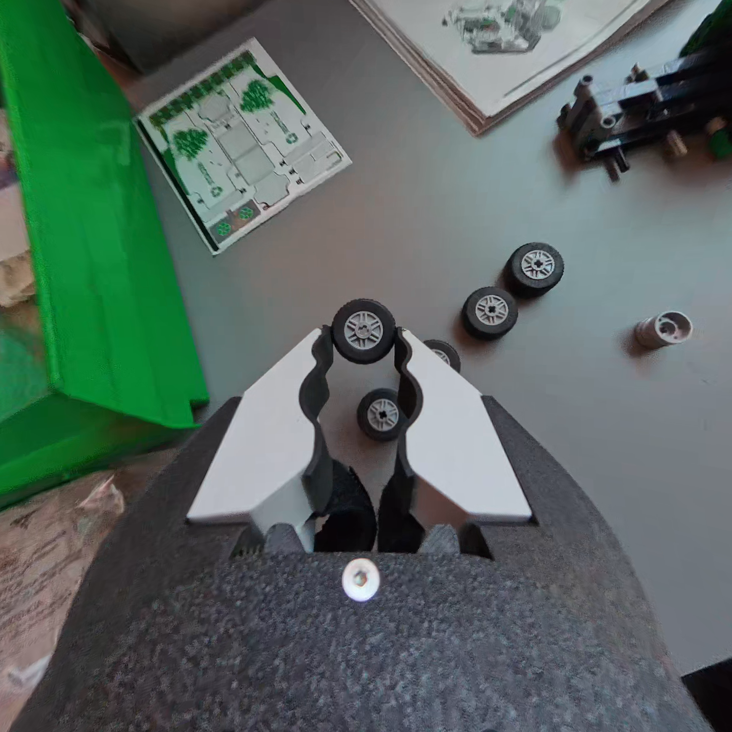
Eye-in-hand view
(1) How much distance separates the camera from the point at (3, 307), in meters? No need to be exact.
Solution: 0.22 meters
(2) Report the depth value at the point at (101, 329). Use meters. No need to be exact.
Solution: 0.13 meters
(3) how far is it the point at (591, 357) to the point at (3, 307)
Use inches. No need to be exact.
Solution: 15 inches
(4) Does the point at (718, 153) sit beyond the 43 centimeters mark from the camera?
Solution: No
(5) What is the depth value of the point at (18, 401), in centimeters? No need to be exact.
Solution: 20 centimeters
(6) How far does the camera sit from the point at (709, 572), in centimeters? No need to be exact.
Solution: 16 centimeters
